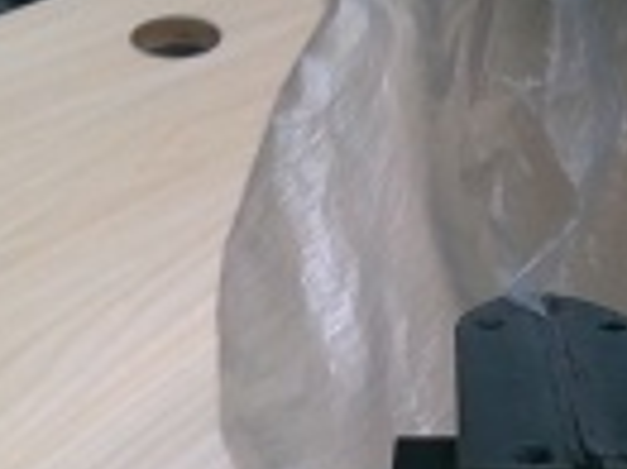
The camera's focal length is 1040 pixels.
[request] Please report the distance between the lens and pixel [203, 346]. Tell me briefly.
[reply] Pixel [203, 346] sits 0.414 meters from the camera.
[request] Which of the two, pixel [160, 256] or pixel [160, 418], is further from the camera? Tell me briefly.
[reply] Of the pair pixel [160, 256] and pixel [160, 418], the one farther out is pixel [160, 256].
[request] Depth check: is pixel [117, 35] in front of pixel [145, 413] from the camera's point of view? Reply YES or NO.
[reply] NO
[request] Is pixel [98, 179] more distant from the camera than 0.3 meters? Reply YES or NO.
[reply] YES
